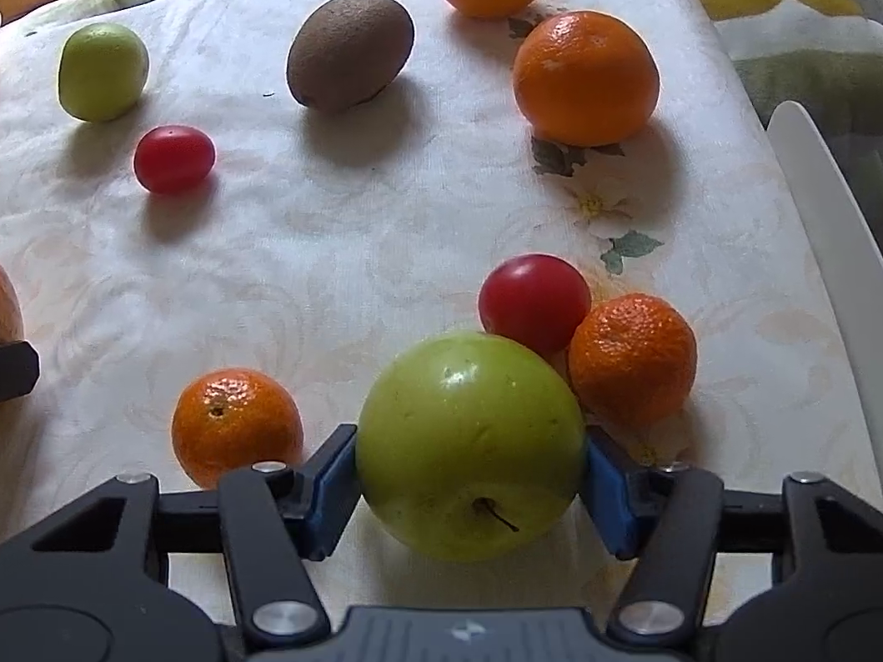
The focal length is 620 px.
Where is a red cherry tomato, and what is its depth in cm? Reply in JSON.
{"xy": [534, 300], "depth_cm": 17.4}
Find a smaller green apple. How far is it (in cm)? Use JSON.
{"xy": [102, 71], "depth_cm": 25.1}
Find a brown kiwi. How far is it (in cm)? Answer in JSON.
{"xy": [350, 54], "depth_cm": 23.4}
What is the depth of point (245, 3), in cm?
32.8
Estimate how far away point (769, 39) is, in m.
0.448
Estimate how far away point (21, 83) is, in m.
0.315
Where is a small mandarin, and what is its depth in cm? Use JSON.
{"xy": [634, 358], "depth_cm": 15.3}
